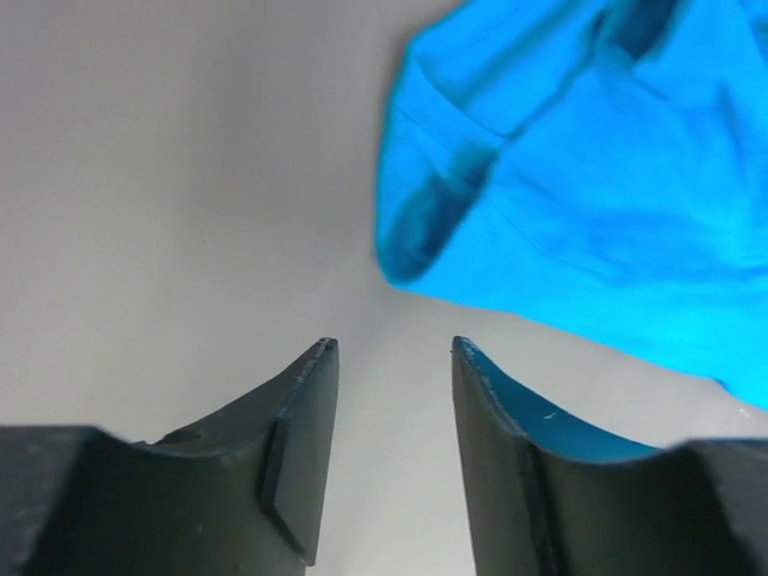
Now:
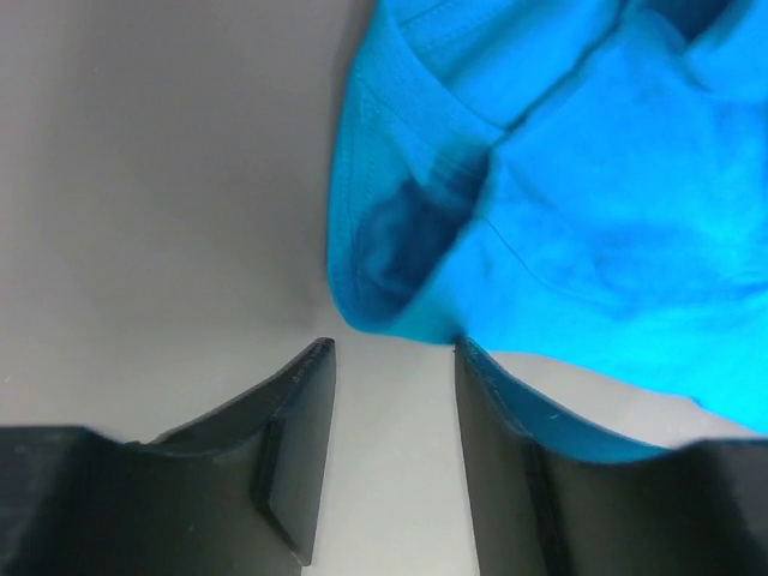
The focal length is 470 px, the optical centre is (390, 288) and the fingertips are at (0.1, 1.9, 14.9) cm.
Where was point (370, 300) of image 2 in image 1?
[407, 269]
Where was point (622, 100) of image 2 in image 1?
[601, 111]
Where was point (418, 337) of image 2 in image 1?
[448, 301]
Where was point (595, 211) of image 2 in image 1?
[587, 199]
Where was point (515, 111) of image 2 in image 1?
[514, 123]
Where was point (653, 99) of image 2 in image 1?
[628, 109]
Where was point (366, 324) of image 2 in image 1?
[406, 286]
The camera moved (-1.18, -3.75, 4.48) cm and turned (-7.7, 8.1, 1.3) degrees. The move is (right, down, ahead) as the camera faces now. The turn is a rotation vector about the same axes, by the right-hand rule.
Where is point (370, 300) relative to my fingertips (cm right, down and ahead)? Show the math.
Same point in image 1: (407, 269)
Lens distortion: small
Without the rotation = (407, 269) rotated by (7.7, -8.1, -1.3) degrees = (339, 205)
Parallax in y = 205 - 300 = -95 px
Pixels from centre = 205 - 288 = -83 px
Depth = (focal length * move down - pixels from centre * move ahead) / parallax = (470 * (-3.75) - (-83) * 4.48) / (-95) = (-1762.5 - (-371.84)) / (-95) = -1390.66 / (-95) = 14.6 cm
Right of the camera = (x - centre x) * depth / focal length = (370 - 390) * 14.6 / 470 = -0.6 cm
Down from the camera = (y - centre y) * depth / focal length = (300 - 288) * 14.6 / 470 = 0.4 cm
Offset = (right, down, depth) - fingertips = (-0.6, 0.4, 14.6) - (0.1, 1.9, 14.9) = (-0.7, -1.5, -0.3) cm
Between the fingers? maybe
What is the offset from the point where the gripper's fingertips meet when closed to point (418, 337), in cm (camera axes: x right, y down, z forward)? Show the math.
Same point in image 1: (448, 301)
Lens distortion: small
Without the rotation = (448, 301) rotated by (7.7, -8.1, -1.3) degrees = (381, 237)
Parallax in y = 237 - 337 = -100 px
Pixels from centre = 237 - 288 = -51 px
Depth = (focal length * move down - pixels from centre * move ahead) / parallax = (470 * (-3.75) - (-51) * 4.48) / (-100) = (-1762.5 - (-228.48)) / (-100) = -1534.02 / (-100) = 15.3 cm
Right of the camera = (x - centre x) * depth / focal length = (418 - 390) * 15.3 / 470 = 0.9 cm
Down from the camera = (y - centre y) * depth / focal length = (337 - 288) * 15.3 / 470 = 1.6 cm
Offset = (right, down, depth) - fingertips = (0.9, 1.6, 15.3) - (0.1, 1.9, 14.9) = (0.8, -0.3, 0.4) cm
Between the fingers? yes
